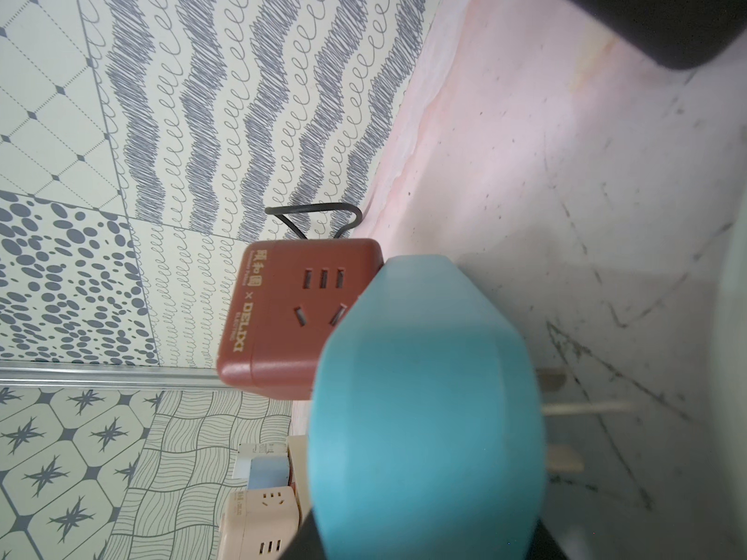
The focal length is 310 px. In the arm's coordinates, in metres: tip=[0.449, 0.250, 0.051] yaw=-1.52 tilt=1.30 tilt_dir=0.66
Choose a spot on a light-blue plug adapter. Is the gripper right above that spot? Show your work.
Light-blue plug adapter: pixel (269, 473)
Where the gripper would land: (521, 451)
Error right in the image ≈ -0.356 m
Error up in the image ≈ -0.036 m
Image right, in the arm's axes = (cos(yaw), sin(yaw)) = (cos(-1.52), sin(-1.52)) = (0.051, -0.999)
Image up, in the arm's axes = (-sin(yaw), cos(yaw)) = (0.999, 0.051)
Move = error right × image right + error up × image up = -0.356 × (0.051, -0.999) + (-0.036) × (0.999, 0.051) = (-0.054, 0.354) m
Target = tip + move = (0.449, 0.250) + (-0.054, 0.354) = (0.395, 0.604) m
Length of the move = √((-0.054)² + 0.354²) = 0.358 m
Lined up (within 0.02 m)? 0.358 ≥ 0.02, so no
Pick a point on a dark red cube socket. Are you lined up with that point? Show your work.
Dark red cube socket: pixel (293, 316)
Where the gripper would land: (521, 451)
Error right in the image ≈ -0.018 m
Error up in the image ≈ 0.040 m
Image right, in the arm's axes = (cos(yaw), sin(yaw)) = (cos(-1.52), sin(-1.52)) = (0.051, -0.999)
Image up, in the arm's axes = (-sin(yaw), cos(yaw)) = (0.999, 0.051)
Move = error right × image right + error up × image up = -0.018 × (0.051, -0.999) + 0.040 × (0.999, 0.051) = (0.039, 0.020) m
Target = tip + move = (0.449, 0.250) + (0.039, 0.020) = (0.488, 0.270) m
Length of the move = √(0.039² + 0.020²) = 0.044 m
Lined up (within 0.02 m)? 0.044 ≥ 0.02, so no
